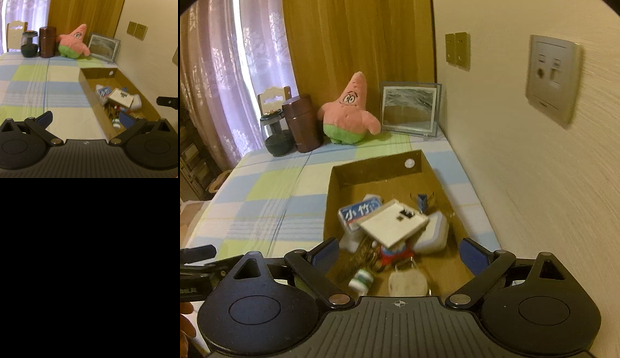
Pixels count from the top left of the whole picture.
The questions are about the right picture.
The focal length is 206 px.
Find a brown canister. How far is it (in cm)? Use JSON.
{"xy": [302, 126], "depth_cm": 61.4}
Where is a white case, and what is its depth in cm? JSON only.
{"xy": [434, 234], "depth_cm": 29.8}
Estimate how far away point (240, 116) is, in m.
1.33
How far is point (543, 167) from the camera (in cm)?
19.9
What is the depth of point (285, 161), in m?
0.64
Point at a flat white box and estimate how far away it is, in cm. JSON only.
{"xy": [396, 224], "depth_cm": 32.9}
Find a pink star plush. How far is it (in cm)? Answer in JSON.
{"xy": [349, 113], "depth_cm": 58.9}
